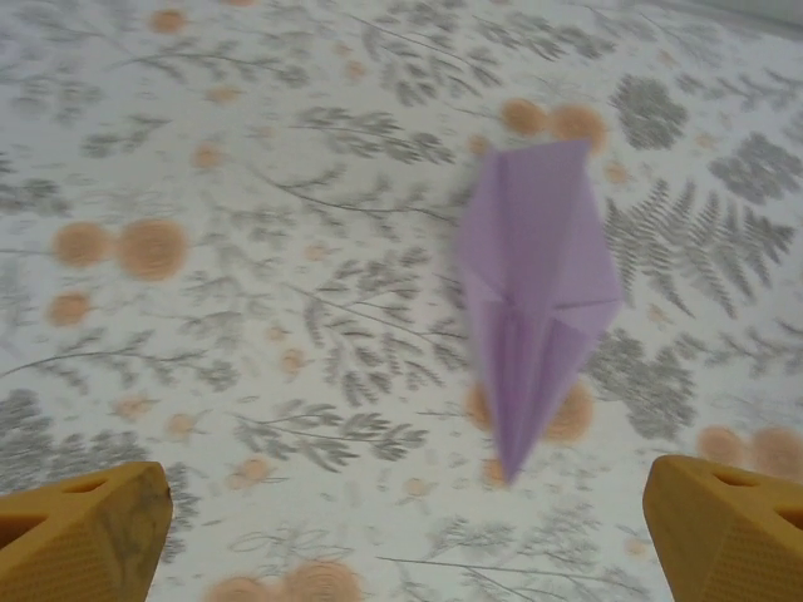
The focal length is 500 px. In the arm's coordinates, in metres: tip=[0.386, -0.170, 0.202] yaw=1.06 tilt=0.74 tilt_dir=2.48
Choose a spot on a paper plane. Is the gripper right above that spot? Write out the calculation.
Paper plane: at (533, 301)
Where the gripper would land: (360, 459)
Gap right in the image ~ 0.108 m
Gap up in the image ~ 0.092 m
Image right, in the arm's axes = (cos(yaw), sin(yaw)) = (cos(1.06), sin(1.06)) = (0.489, 0.872)
Image up, in the arm's axes = (-sin(yaw), cos(yaw)) = (-0.872, 0.489)
Move = gap right * image right + gap up * image up = 0.108 * (0.489, 0.872) + 0.092 * (-0.872, 0.489) = (-0.027, 0.139) m
Goal = tip + move = (0.386, -0.170) + (-0.027, 0.139) = (0.359, -0.031) m
Distance to move = sqrt((-0.027)**2 + 0.139**2) = 0.142 m
Lined up (within 0.02 m)? 0.142 >= 0.02, so no
